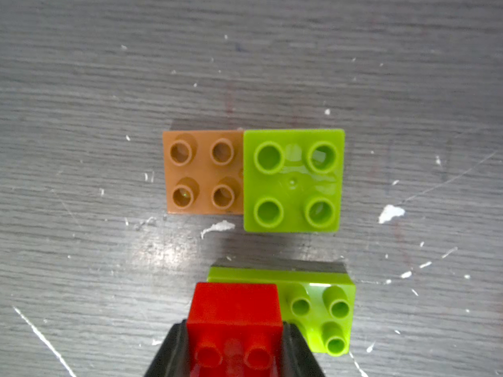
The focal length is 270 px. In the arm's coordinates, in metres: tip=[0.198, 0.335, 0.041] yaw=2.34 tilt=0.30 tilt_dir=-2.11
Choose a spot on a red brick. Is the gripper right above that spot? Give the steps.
Red brick: pixel (233, 303)
Spot straight below the gripper: (245, 336)
Gap right in the picture ≈ -0.005 m
Gap up in the picture ≈ 0.011 m
Picture right, in the arm's axes = (cos(yaw), sin(yaw)) = (cos(2.34), sin(2.34)) = (-0.696, 0.718)
Picture up, in the arm's axes = (-sin(yaw), cos(yaw)) = (-0.718, -0.696)
Move = gap right · picture right + gap up · picture up = -0.005 · (-0.696, 0.718) + 0.011 · (-0.718, -0.696) = (-0.004, -0.011) m
New position = tip + move = (0.198, 0.335) + (-0.004, -0.011) = (0.194, 0.324) m
Length of the move = √((-0.004)² + (-0.011)²) = 0.012 m
Lined up (within 0.02 m)? 0.012 < 0.02, so yes
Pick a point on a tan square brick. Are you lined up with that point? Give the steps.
Tan square brick: pixel (202, 172)
Spot straight below the gripper: (245, 336)
Gap right in the picture ≈ -0.019 m
Gap up in the picture ≈ 0.051 m
Picture right, in the arm's axes = (cos(yaw), sin(yaw)) = (cos(2.34), sin(2.34)) = (-0.696, 0.718)
Picture up, in the arm's axes = (-sin(yaw), cos(yaw)) = (-0.718, -0.696)
Move = gap right · picture right + gap up · picture up = -0.019 · (-0.696, 0.718) + 0.051 · (-0.718, -0.696) = (-0.023, -0.049) m
New position = tip + move = (0.198, 0.335) + (-0.023, -0.049) = (0.175, 0.286) m
Length of the move = √((-0.023)² + (-0.049)²) = 0.054 m
Lined up (within 0.02 m)? 0.054 ≥ 0.02, so no
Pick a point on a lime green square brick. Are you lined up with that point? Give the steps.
Lime green square brick: pixel (294, 179)
Spot straight below the gripper: (245, 336)
Gap right in the picture ≈ 0.015 m
Gap up in the picture ≈ 0.053 m
Picture right, in the arm's axes = (cos(yaw), sin(yaw)) = (cos(2.34), sin(2.34)) = (-0.696, 0.718)
Picture up, in the arm's axes = (-sin(yaw), cos(yaw)) = (-0.718, -0.696)
Move = gap right · picture right + gap up · picture up = 0.015 · (-0.696, 0.718) + 0.053 · (-0.718, -0.696) = (-0.048, -0.026) m
New position = tip + move = (0.198, 0.335) + (-0.048, -0.026) = (0.150, 0.309) m
Length of the move = √((-0.048)² + (-0.026)²) = 0.055 m
Lined up (within 0.02 m)? 0.055 ≥ 0.02, so no
